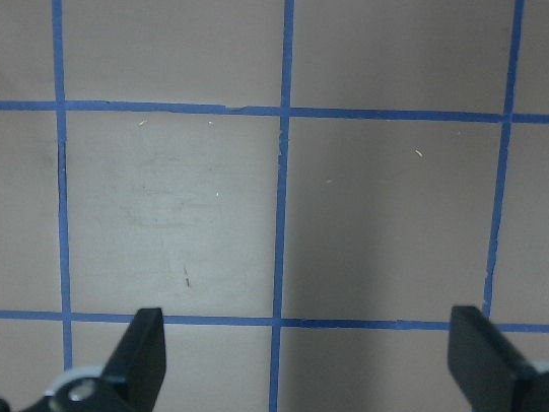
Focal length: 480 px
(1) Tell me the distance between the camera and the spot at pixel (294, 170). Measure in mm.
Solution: 519 mm
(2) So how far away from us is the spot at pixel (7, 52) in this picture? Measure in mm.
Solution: 494 mm
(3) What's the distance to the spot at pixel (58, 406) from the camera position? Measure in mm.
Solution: 95 mm
